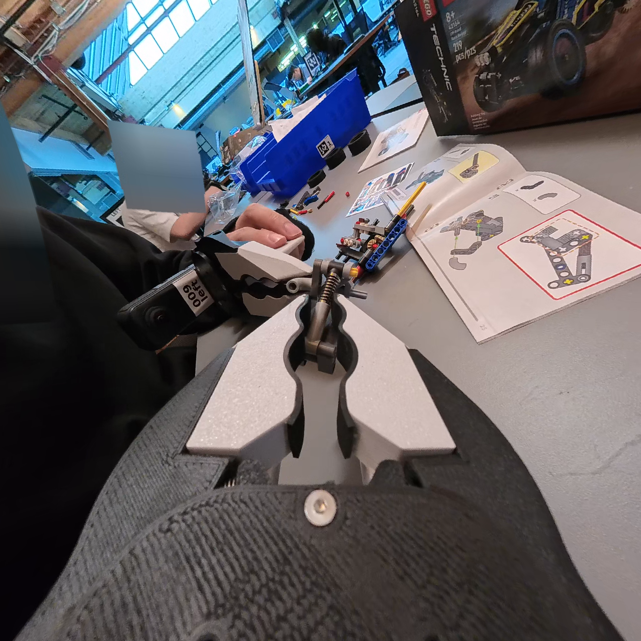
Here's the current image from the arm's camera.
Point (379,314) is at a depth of 22.1 centimetres.
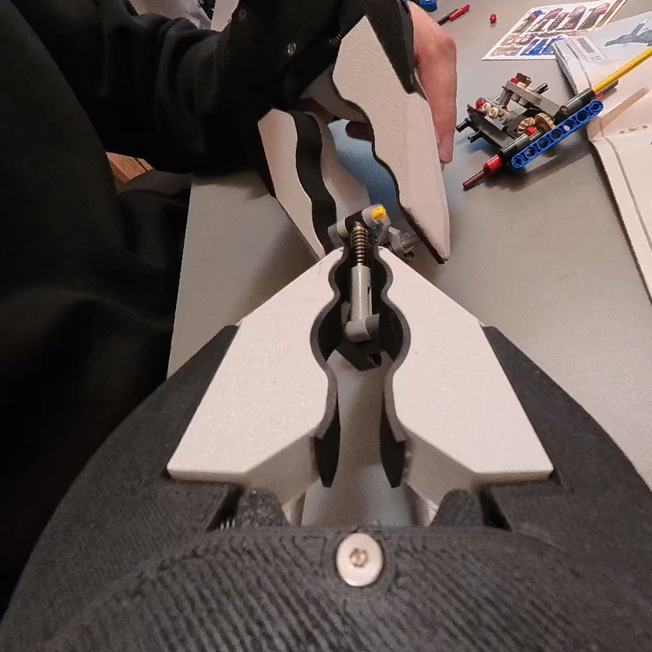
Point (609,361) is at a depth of 14.8 centimetres.
